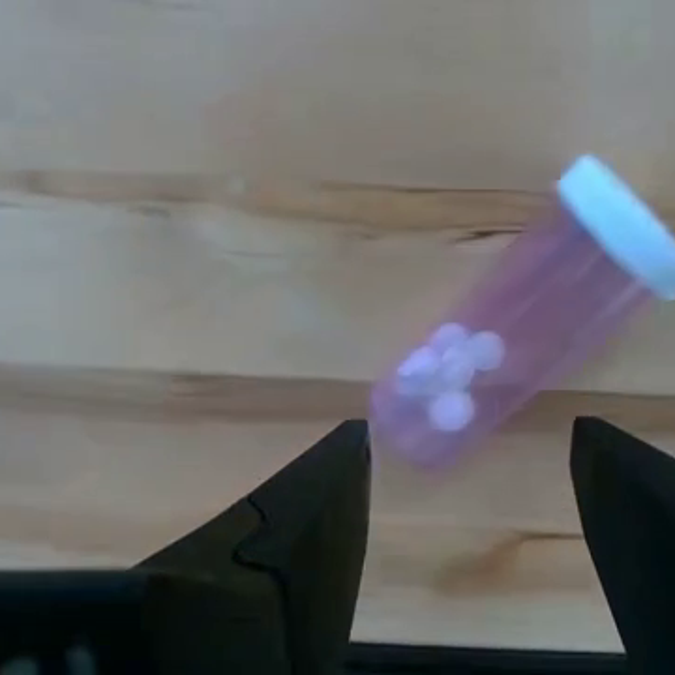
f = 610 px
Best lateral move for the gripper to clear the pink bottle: left.
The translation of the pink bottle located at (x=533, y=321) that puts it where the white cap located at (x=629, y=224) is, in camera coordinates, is 0.5 inches to the right, 0.7 inches up and 0.8 inches back.
